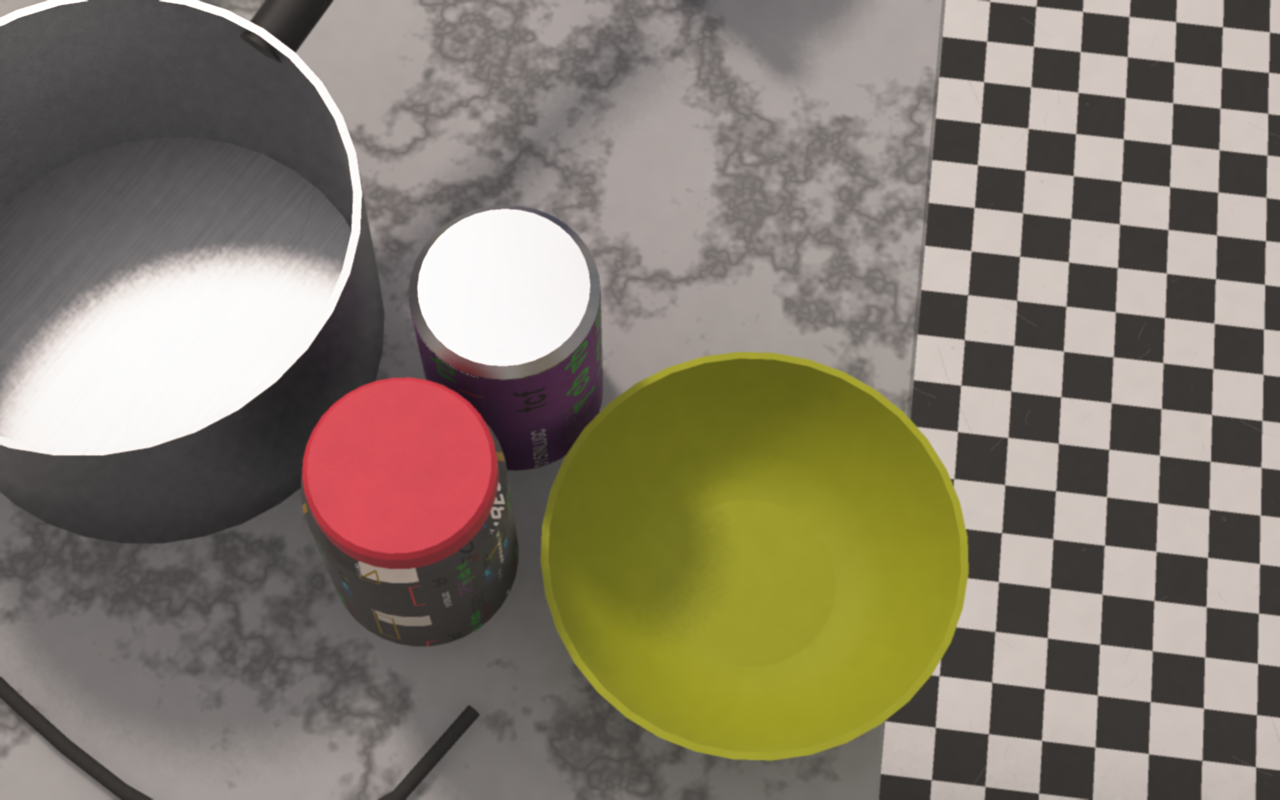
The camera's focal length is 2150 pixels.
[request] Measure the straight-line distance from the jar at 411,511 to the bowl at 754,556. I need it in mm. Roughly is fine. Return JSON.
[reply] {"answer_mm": 174}
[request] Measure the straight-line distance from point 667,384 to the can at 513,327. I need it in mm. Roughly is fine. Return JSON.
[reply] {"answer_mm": 88}
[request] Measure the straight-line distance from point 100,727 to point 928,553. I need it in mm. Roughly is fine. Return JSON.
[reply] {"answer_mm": 343}
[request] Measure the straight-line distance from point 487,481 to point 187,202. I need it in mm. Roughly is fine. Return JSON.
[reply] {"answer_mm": 250}
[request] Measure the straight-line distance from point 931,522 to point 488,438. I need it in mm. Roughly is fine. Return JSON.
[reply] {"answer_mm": 192}
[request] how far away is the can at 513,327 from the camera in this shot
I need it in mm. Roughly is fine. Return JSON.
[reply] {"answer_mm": 820}
